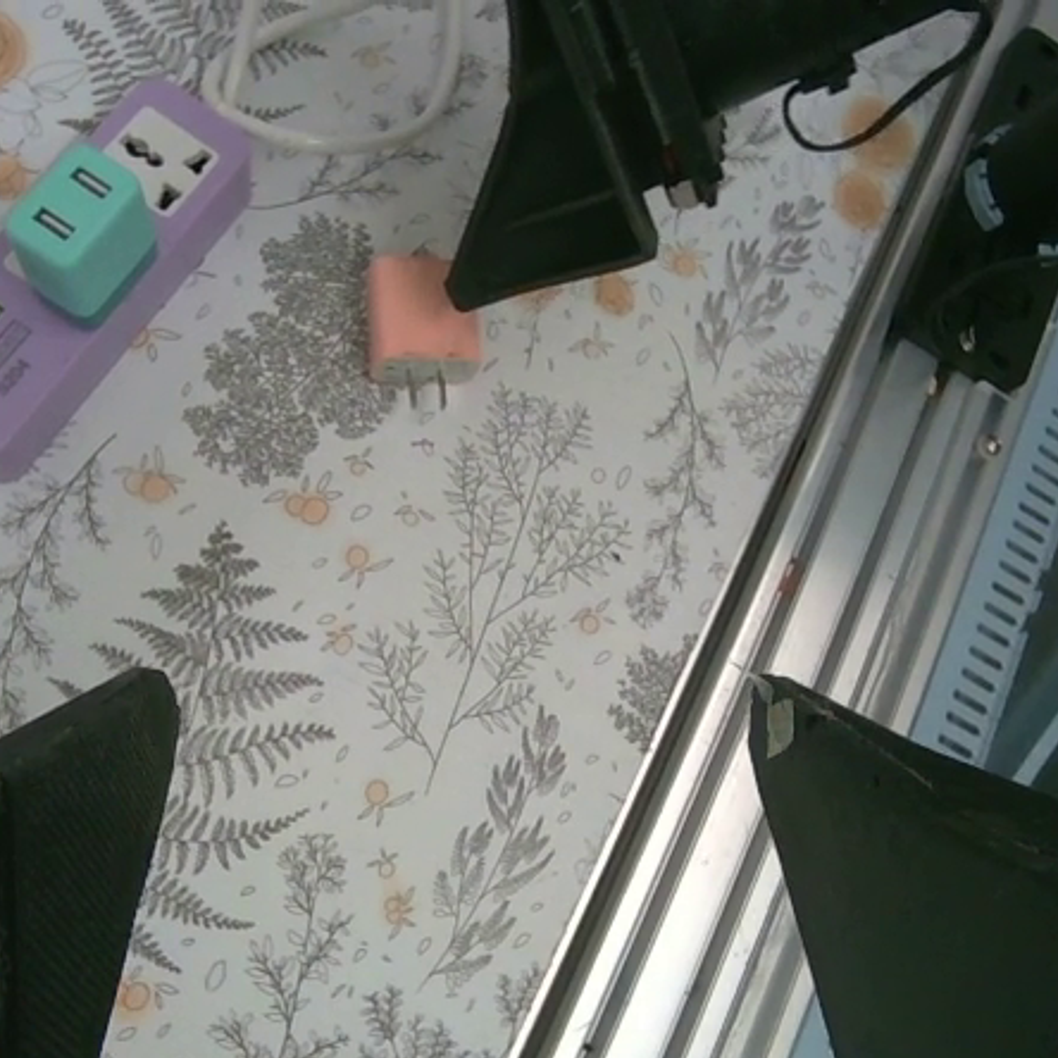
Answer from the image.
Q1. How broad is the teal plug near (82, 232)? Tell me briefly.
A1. Best guess: 41 mm.

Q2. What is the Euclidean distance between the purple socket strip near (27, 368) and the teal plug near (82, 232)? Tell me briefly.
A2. Best guess: 58 mm.

